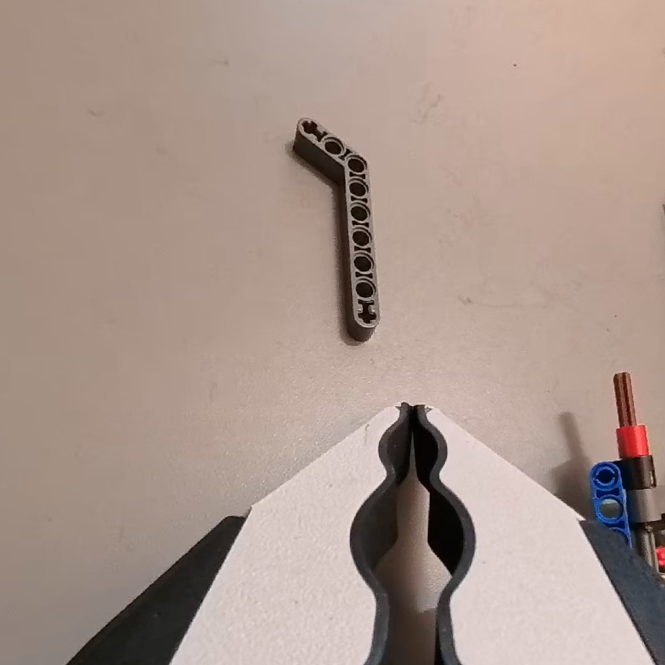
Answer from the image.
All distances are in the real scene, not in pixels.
- How far from the spot at pixel column 514, row 152 is the spot at pixel column 383, row 561?
- 14.7 centimetres
- What's the depth of the spot at pixel column 216, row 145 in this frame?
- 18.5 centimetres
- How big is the depth gap between the spot at pixel column 649, row 25 and the spot at pixel column 274, row 459?
- 11.7 centimetres
- I'd like the distance from the camera to the spot at pixel column 383, row 561.
- 13.5 centimetres
